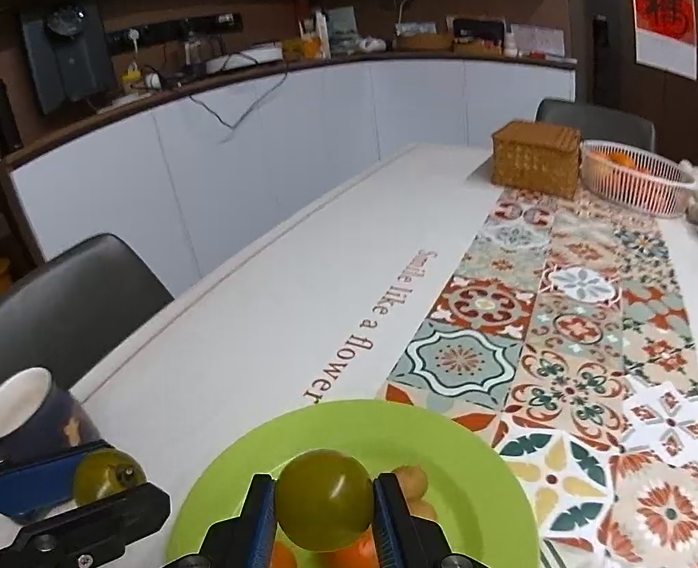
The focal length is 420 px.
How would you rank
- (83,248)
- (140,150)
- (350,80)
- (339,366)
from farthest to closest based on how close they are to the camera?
(350,80) → (140,150) → (83,248) → (339,366)

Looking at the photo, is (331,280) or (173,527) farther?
(331,280)

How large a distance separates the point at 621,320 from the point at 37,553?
47.9 cm

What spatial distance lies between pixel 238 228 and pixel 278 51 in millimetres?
609

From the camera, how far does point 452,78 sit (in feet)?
5.338

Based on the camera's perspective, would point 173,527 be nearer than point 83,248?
Yes

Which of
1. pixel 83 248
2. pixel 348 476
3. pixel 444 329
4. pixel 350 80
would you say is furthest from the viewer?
pixel 350 80

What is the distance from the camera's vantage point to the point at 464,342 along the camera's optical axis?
36.8 cm

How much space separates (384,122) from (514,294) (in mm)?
1639

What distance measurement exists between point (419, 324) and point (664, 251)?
1.422ft

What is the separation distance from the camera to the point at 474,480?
229 millimetres

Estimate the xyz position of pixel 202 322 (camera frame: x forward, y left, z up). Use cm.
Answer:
(44.1, 16.0, -3.8)

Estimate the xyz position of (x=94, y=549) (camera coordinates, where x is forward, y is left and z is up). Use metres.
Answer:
(0.083, 0.070, -0.069)

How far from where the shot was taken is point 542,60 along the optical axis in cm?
141.3

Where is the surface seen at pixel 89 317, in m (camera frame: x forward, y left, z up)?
(0.439, 0.310, -0.027)

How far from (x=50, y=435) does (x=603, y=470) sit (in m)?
0.396

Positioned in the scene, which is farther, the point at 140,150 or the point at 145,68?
the point at 145,68

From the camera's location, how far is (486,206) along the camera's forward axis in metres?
0.648

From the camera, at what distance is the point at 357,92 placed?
1.683 m

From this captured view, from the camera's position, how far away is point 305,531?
93 millimetres

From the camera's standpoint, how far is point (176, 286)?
1066mm

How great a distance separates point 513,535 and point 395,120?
1.889 metres

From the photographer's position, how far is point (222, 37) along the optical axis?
1498mm
